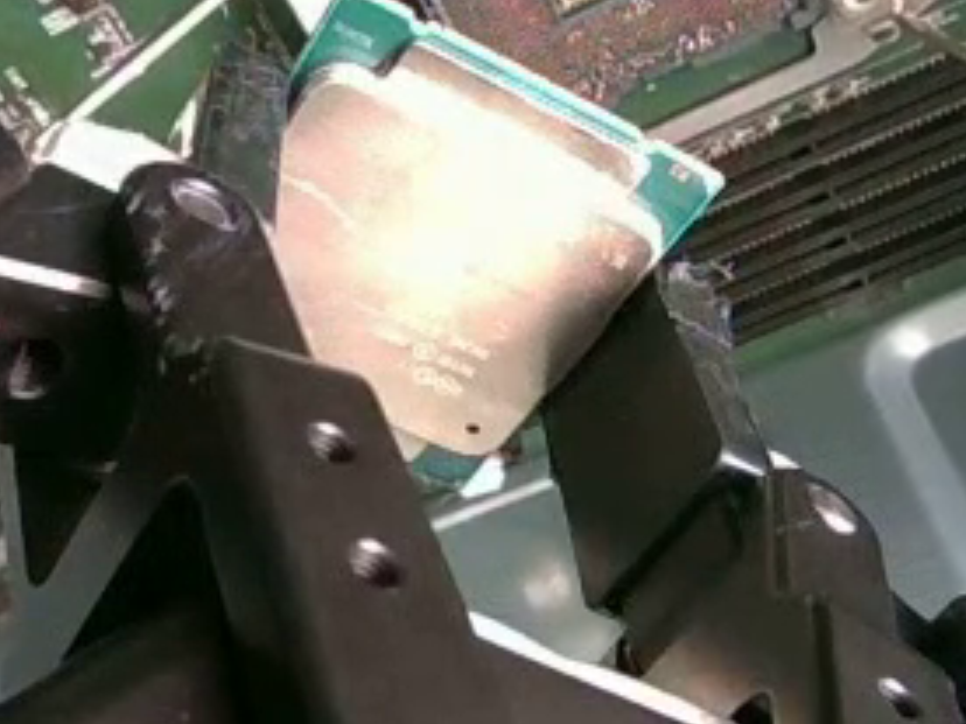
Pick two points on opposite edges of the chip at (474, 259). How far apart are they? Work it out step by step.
True span ≈ 4.0 cm
Opposite edges: (277, 156), (603, 327)
Apparent span = √((603 - 277)² + (327 - 156)²) = 368 px
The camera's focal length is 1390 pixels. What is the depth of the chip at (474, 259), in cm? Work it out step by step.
Depth = focal length × true span / apparent span = 1390 × 4.0 / 368 = 15.1 cm
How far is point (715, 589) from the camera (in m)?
0.114
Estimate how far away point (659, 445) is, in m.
0.133
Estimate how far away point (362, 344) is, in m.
0.150
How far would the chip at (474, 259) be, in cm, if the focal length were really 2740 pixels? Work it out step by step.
Depth = focal length × true span / apparent span = 2740 × 4.0 / 368 = 29.8 cm
